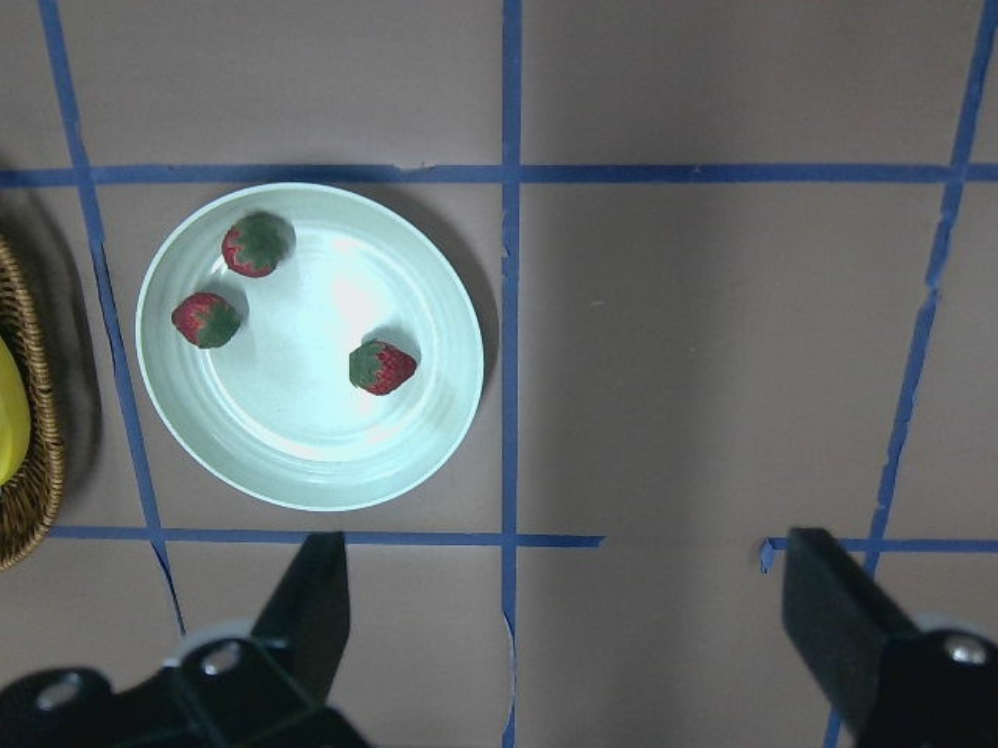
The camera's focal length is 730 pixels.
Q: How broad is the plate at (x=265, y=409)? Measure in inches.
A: 7.7 inches
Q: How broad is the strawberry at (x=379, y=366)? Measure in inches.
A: 1.4 inches
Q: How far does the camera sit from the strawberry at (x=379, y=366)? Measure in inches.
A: 16.0 inches
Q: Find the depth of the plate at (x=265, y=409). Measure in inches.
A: 17.5 inches
